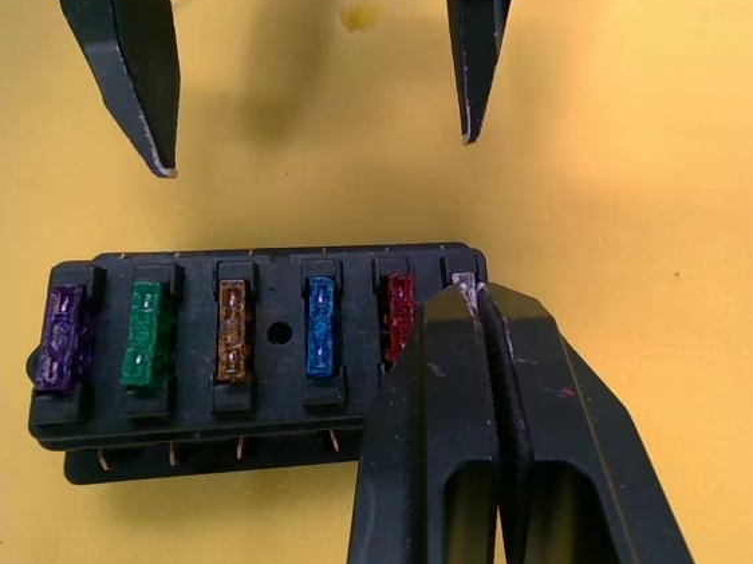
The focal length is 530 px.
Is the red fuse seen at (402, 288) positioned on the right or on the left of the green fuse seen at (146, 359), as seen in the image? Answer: right
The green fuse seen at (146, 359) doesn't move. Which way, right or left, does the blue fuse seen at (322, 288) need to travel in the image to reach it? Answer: left
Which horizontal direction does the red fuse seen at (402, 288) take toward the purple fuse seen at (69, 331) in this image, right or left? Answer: left
